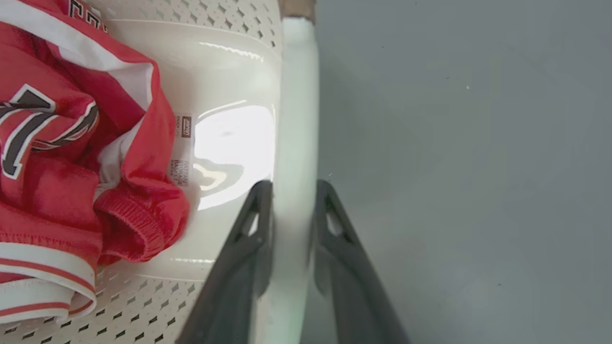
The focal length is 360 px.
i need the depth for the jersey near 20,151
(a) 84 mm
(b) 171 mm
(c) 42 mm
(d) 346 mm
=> b
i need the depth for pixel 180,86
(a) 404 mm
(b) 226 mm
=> b
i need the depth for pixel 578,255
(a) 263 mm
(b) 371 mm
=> a
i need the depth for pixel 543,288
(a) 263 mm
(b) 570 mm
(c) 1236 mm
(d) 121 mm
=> a
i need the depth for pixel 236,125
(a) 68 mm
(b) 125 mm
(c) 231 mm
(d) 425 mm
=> c
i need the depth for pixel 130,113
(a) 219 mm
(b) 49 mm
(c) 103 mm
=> a
